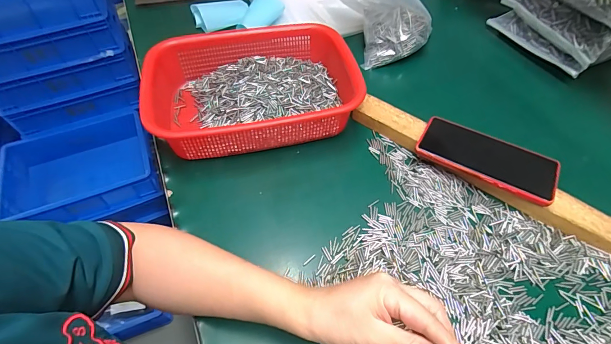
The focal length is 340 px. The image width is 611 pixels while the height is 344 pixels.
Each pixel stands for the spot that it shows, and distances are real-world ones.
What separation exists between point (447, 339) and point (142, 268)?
0.866ft

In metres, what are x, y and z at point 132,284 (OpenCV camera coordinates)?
(-0.162, 0.105, 0.318)

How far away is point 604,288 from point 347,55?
0.413 meters

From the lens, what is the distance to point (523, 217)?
41.1 centimetres

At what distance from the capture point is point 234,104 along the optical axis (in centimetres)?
49.7

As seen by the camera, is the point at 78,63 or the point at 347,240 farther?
the point at 78,63

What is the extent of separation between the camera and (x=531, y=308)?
1.153 ft

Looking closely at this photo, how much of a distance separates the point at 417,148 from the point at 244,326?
0.295m

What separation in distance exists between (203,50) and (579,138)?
575 mm

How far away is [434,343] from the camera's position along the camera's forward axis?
0.238 meters

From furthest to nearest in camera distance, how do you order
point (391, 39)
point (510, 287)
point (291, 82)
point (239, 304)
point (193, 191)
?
point (391, 39)
point (291, 82)
point (193, 191)
point (510, 287)
point (239, 304)

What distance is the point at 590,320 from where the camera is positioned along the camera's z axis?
34.3 cm

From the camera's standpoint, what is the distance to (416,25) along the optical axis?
0.566 meters

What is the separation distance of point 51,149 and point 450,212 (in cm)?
121.9

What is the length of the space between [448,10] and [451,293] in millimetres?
664

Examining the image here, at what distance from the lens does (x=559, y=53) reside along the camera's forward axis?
0.559 meters

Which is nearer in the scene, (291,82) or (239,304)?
(239,304)

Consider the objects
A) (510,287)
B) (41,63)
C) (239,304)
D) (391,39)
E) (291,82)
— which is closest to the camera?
(239,304)

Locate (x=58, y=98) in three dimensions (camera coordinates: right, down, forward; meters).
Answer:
(-0.742, -0.222, 1.020)

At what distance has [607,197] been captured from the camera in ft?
1.486

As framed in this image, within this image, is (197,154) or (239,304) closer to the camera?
(239,304)

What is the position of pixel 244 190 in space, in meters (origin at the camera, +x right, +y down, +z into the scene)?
(-0.079, 0.023, 0.436)

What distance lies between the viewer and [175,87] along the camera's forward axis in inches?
21.00
